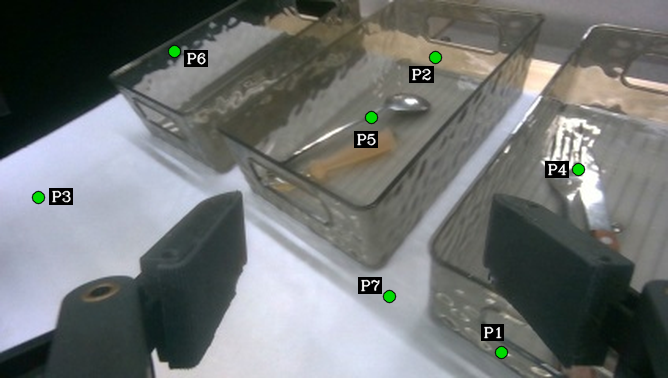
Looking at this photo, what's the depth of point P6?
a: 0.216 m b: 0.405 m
b
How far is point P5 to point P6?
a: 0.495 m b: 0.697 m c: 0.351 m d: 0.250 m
d
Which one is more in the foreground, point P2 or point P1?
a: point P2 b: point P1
b
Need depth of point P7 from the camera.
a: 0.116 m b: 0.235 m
b
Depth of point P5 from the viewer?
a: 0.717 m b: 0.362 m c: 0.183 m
b
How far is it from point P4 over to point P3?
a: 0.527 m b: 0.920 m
a
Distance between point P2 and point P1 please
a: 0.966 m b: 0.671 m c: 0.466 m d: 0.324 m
d
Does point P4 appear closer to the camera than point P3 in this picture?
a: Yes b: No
a
